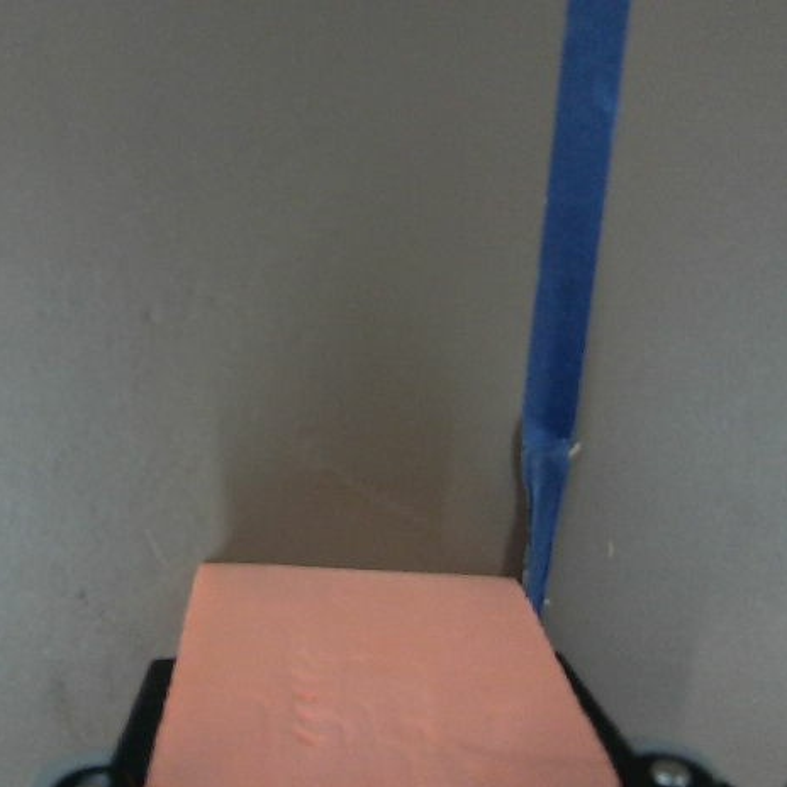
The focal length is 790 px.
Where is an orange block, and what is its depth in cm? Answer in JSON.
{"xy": [334, 691], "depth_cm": 11.9}
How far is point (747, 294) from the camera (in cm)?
13.7
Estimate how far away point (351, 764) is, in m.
0.106
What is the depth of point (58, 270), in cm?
13.7
